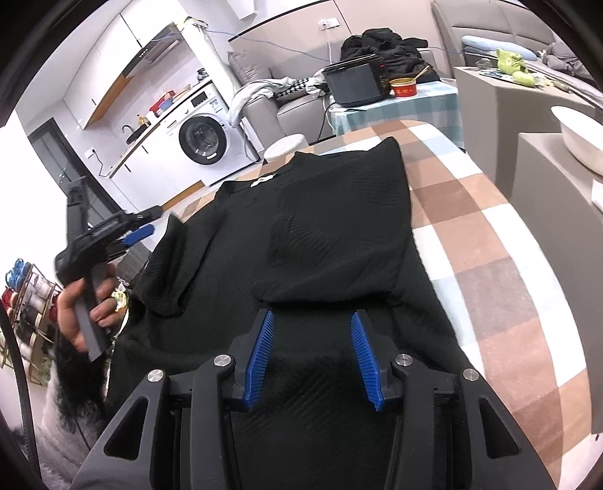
> Compute the depth of the washing machine located at (203, 137) in camera coordinates. Use cm.
Approximately 181.1 cm.
> Between the checked tablecloth located at (490, 241) and the washing machine located at (203, 137), how far is it? Use cm.
About 233.2 cm.
> Depth check: is pixel (310, 117) in front of pixel (294, 294) from the camera's point of view? Yes or no?
no
> Tell me whether pixel (331, 400) is closer to the camera than the checked tablecloth located at (490, 241). Yes or no?
yes
> From the camera, how far is pixel (319, 268)? Use cm.
Its depth is about 24.2 cm.
> Looking at this photo, is pixel (377, 433) or pixel (239, 267) farther from where the picture was taken?
Pixel (239, 267), I'd say.
